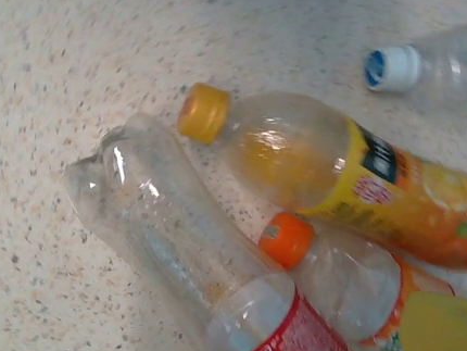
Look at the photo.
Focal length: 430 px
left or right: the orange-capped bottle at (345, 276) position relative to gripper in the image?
right
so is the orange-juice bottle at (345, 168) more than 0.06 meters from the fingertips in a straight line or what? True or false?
True.
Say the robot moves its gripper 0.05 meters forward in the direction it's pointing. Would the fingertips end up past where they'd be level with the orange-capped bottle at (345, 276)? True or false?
False.
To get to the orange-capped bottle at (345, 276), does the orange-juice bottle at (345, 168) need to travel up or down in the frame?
down
